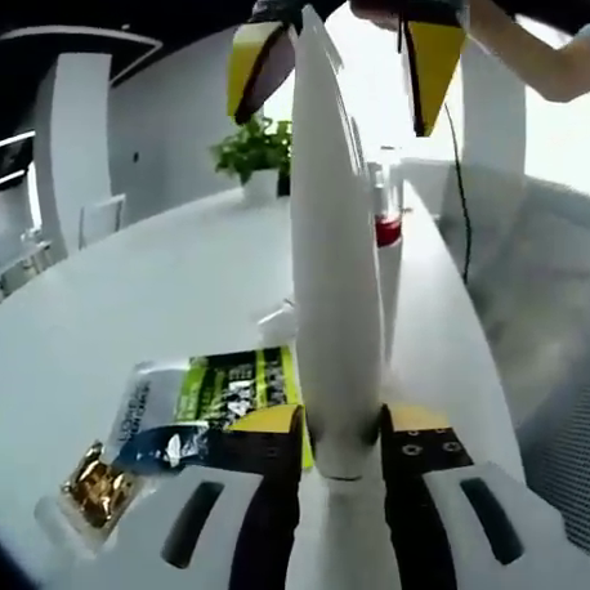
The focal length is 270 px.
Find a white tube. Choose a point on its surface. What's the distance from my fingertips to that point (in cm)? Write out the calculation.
Where the fingertips would meet: pixel (327, 394), depth ~ 12.4 cm
White tube: pixel (331, 281), depth ~ 7.1 cm
Ahead = object depth - fingertip depth = 7.1 - 12.4 = -5.3 cm
Right of the fingertips ~ 0.2 cm
Down from the fingertips ~ -5.2 cm
Distance = sqrt(ahead**2 + right**2 + down**2) = sqrt((-5.3)**2 + 0.2**2 + (-5.2)**2) = 7.4 cm
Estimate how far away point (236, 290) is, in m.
0.346
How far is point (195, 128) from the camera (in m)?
1.997
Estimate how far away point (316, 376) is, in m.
0.081
